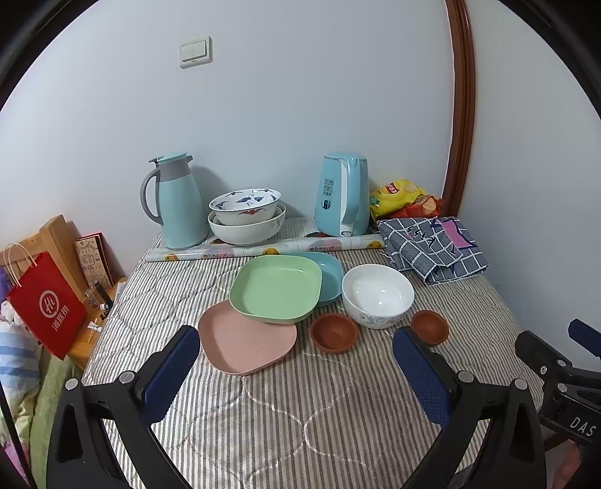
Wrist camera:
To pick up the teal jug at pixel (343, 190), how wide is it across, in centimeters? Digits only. 12.8
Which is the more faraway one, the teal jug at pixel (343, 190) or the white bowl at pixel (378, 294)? teal jug
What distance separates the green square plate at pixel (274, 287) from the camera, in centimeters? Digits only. 39.6
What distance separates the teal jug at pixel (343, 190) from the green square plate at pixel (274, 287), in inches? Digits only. 10.7
